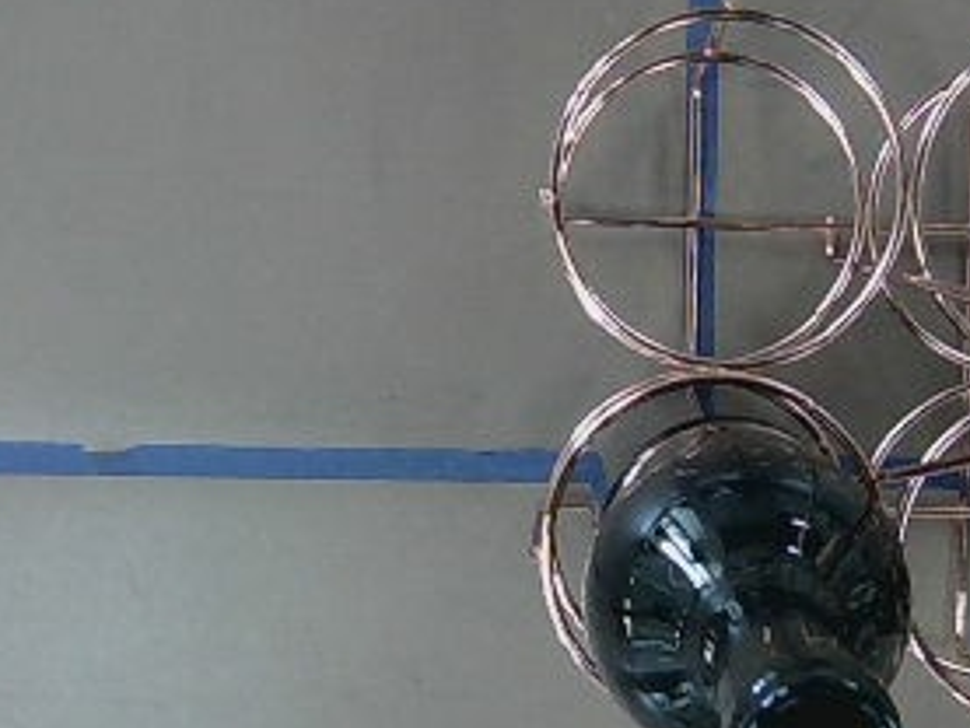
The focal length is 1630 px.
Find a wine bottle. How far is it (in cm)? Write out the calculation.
Position in the image: (744, 586)
Opposite edges: (588, 616), (906, 631)
Size in the image = sqrt((906 - 588)**2 + (631 - 616)**2) = 318 px
Physical size ~ 6.9 cm
Distance = focal length * physical size / size in the image = 1630 * 6.9 / 318 = 35.4 cm
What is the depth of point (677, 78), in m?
0.504
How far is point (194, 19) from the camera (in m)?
0.497
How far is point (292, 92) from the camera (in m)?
0.499
